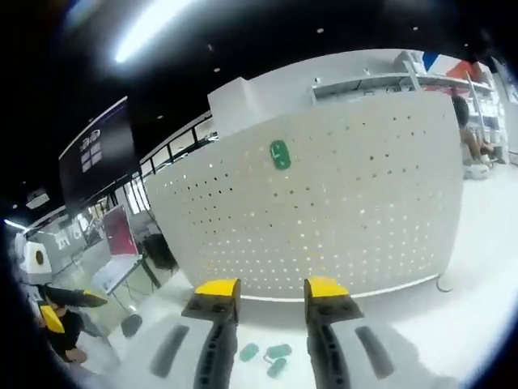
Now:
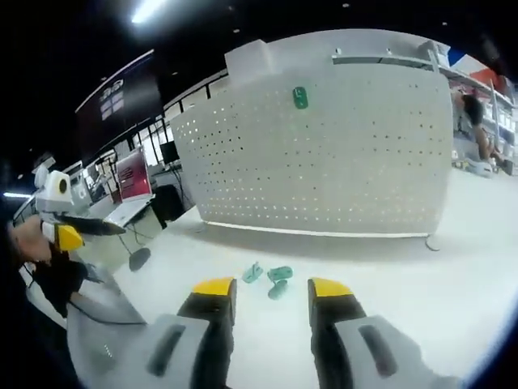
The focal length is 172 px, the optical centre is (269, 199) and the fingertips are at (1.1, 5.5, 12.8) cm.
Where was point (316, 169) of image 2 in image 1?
[307, 228]
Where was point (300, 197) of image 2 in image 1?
[294, 258]
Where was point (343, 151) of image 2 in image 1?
[334, 204]
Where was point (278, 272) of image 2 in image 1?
[275, 350]
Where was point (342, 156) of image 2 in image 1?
[334, 209]
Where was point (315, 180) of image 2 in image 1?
[309, 241]
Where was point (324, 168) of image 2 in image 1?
[315, 226]
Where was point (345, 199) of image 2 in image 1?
[342, 255]
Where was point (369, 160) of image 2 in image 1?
[363, 207]
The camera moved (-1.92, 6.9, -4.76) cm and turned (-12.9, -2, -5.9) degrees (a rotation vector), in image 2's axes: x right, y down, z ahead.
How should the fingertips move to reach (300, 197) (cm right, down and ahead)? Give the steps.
Same point in image 1: (294, 258)
Lens distortion: too large to triangulate
Estimated depth ≈ 37.7 cm
Right of the camera ≈ 7.0 cm
Down from the camera ≈ -0.4 cm
Offset = (right, down, depth) − fingertips = (7.0, -0.4, 37.7) − (1.1, 5.5, 12.8) = (5.9, -5.9, 24.9) cm
Between the fingers? no
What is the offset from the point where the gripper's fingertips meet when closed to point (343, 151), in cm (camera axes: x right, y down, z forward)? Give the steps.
Same point in image 1: (334, 204)
Lens distortion: too large to triangulate
Estimated depth ≈ 29.3 cm
Right of the camera ≈ 14.0 cm
Down from the camera ≈ -8.9 cm
Offset = (right, down, depth) − fingertips = (14.0, -8.9, 29.3) − (1.1, 5.5, 12.8) = (12.9, -14.4, 16.5) cm
Between the fingers? no
